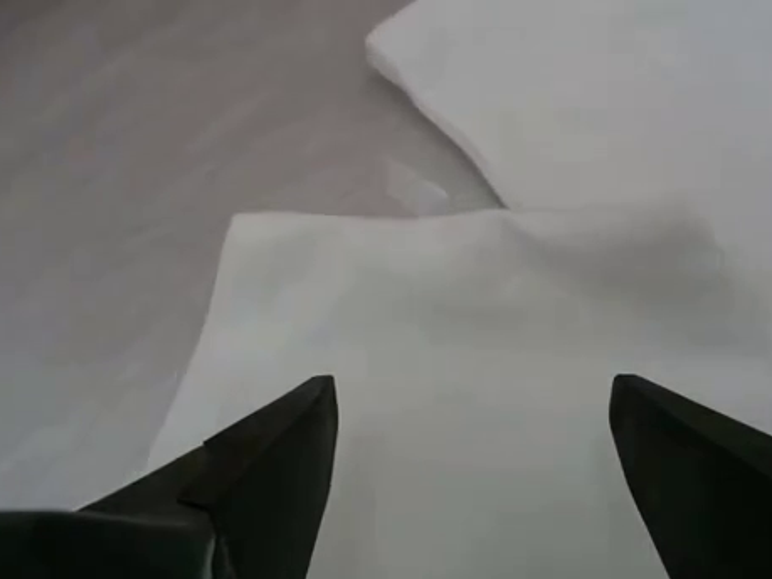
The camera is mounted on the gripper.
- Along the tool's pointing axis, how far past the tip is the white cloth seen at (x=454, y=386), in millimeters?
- about 43 millimeters
